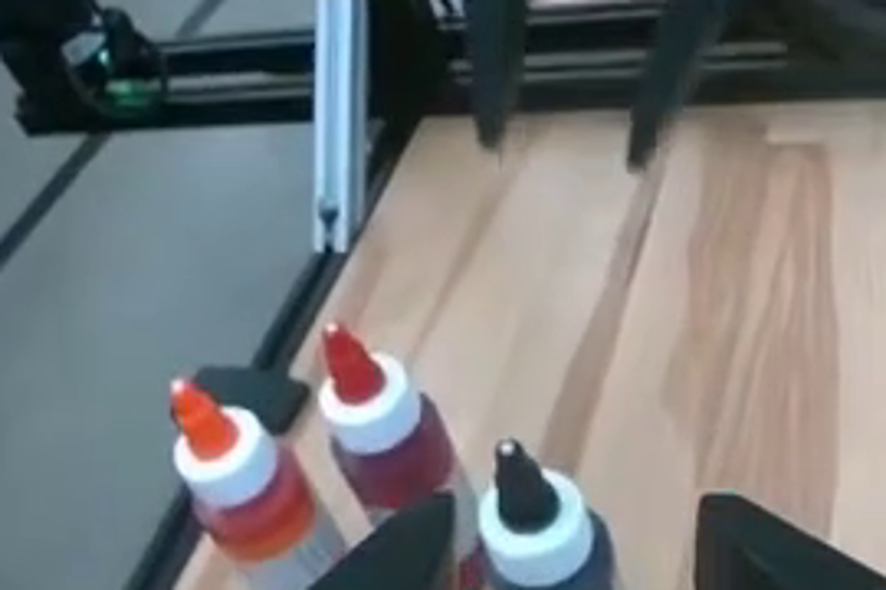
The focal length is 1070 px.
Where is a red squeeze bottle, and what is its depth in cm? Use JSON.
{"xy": [395, 457], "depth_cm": 31.4}
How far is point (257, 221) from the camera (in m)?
2.055
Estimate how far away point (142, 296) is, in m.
1.977
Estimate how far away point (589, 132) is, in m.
0.535
